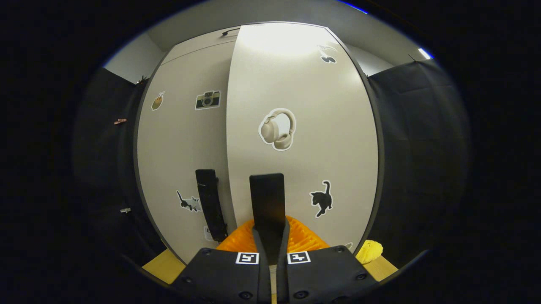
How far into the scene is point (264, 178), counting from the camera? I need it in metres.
0.118
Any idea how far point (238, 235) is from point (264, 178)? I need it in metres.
0.065
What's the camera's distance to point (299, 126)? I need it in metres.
0.164
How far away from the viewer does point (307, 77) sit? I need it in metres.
0.170
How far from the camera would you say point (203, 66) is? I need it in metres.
0.201
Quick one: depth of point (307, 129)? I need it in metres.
0.168
